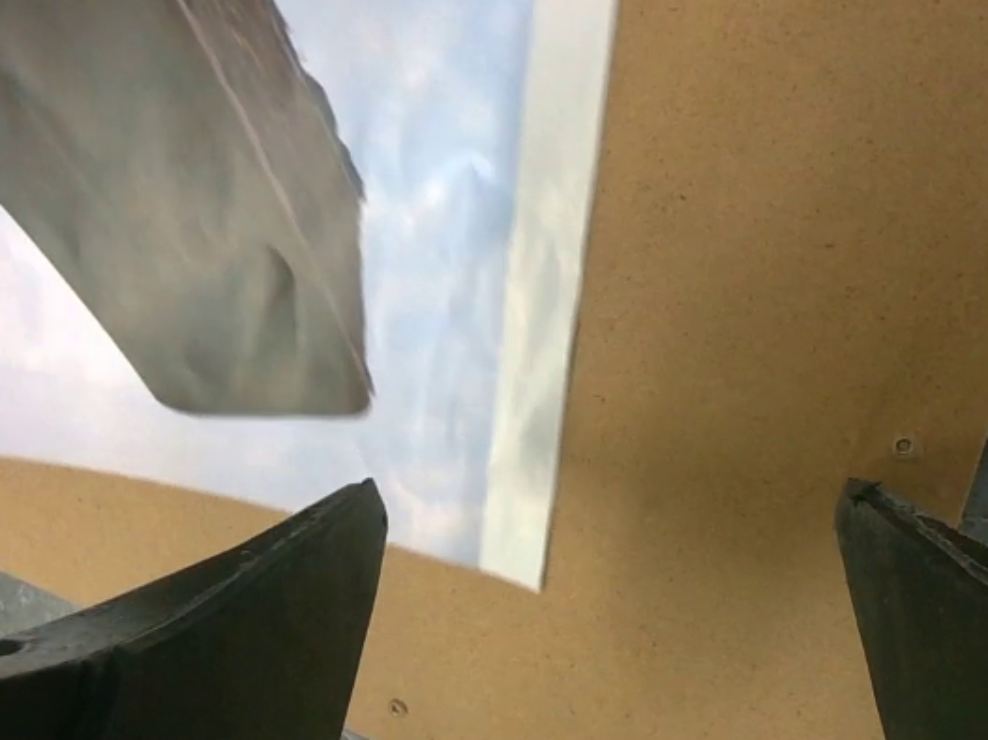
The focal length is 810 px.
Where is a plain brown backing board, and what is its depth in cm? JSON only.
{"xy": [852, 102], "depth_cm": 14.0}
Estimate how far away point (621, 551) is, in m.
0.17
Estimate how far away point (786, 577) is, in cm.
16.4
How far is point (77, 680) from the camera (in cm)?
6.6
